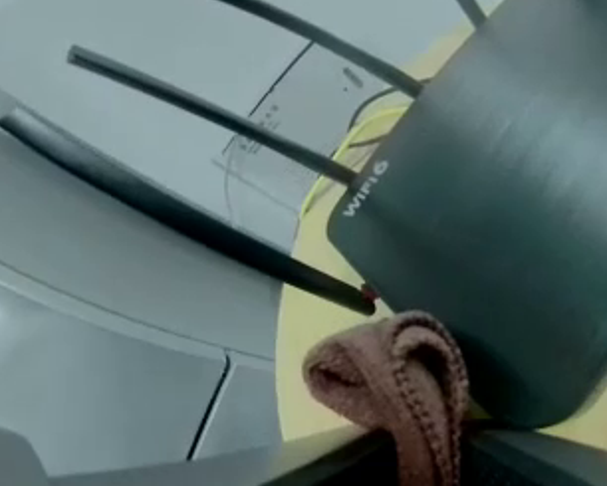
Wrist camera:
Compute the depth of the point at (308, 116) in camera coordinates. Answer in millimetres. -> 572
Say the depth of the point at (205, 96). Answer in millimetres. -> 542
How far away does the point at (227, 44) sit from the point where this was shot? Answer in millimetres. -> 505
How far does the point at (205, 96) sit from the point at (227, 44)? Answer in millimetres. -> 95
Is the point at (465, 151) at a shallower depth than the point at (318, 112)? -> Yep.
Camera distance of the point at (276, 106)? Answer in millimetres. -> 559
